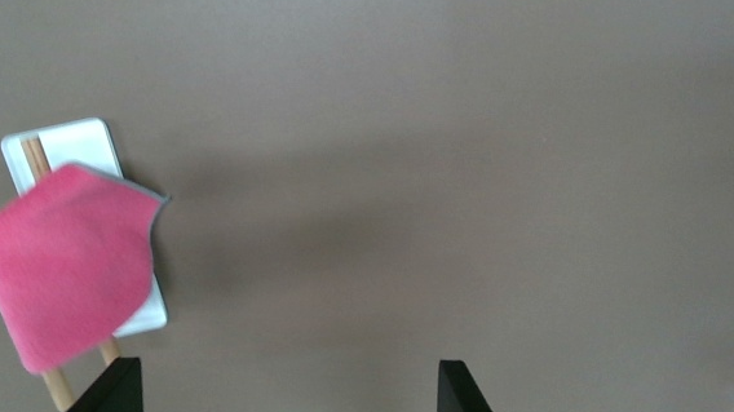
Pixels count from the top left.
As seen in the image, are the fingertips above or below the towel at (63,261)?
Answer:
Below.
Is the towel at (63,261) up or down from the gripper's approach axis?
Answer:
Down.
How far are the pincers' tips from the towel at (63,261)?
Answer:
348 mm.
